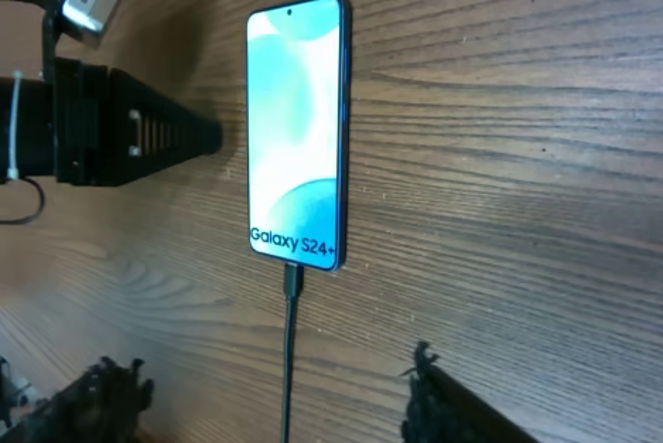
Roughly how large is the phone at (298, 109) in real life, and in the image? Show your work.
True span ≈ 15.5 cm
Edges: (298, 2), (298, 262)
Apparent span = 262 - 2 = 260 px
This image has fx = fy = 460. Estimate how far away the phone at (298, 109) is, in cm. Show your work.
Depth = focal length * true span / apparent span = 460 * 15.5 / 260 = 27.4 cm
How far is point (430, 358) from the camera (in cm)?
25.3
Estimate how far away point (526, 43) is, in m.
0.20
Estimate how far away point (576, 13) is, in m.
0.19
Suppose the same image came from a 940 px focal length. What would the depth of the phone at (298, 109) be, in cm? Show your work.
Depth = focal length * true span / apparent span = 940 * 15.5 / 260 = 56.0 cm
